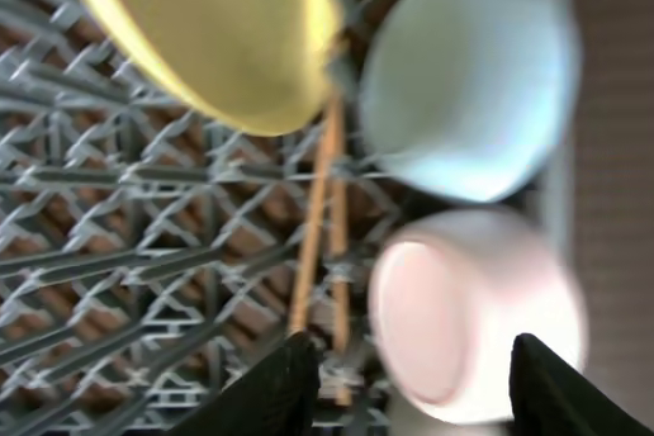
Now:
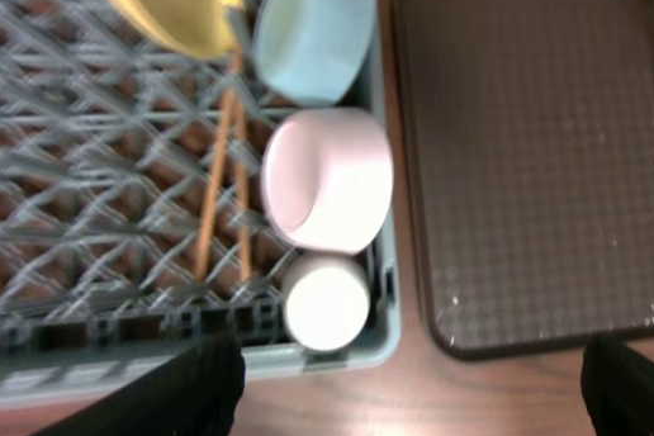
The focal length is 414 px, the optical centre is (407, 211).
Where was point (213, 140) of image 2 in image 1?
[304, 217]
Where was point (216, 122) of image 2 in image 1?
[306, 190]
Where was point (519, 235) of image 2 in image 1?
out of view
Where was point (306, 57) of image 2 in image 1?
[456, 153]
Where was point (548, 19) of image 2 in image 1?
out of view
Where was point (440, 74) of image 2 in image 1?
[611, 115]
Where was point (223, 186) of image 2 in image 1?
[316, 280]
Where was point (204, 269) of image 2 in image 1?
hidden
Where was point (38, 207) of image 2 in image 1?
[103, 294]
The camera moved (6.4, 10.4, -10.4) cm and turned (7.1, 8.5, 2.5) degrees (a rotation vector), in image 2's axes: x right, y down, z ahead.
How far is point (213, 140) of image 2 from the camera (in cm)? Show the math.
Match in image 1: (304, 217)
Lens distortion: small
Without the rotation = (304, 217) rotated by (-7.1, -8.5, -2.5) degrees = (236, 277)
Shift in y = 277 − 140 = 137 px
Pixels from centre = 277 − 211 = 66 px
Depth = (focal length × move down − pixels from centre × move ahead) / shift = (414 × 10.4 − 66 × (-10.4)) / 137 = (4305.6 − (-686.4)) / 137 = 4992 / 137 = 36.4 cm
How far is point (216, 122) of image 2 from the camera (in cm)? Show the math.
Match in image 1: (306, 190)
Lens distortion: small
Without the rotation = (306, 190) rotated by (-7.1, -8.5, -2.5) degrees = (238, 248)
Shift in y = 248 − 122 = 126 px
Pixels from centre = 248 − 211 = 37 px
Depth = (focal length × move down − pixels from centre × move ahead) / shift = (414 × 10.4 − 37 × (-10.4)) / 126 = (4305.6 − (-384.8)) / 126 = 4690.4 / 126 = 37.2 cm
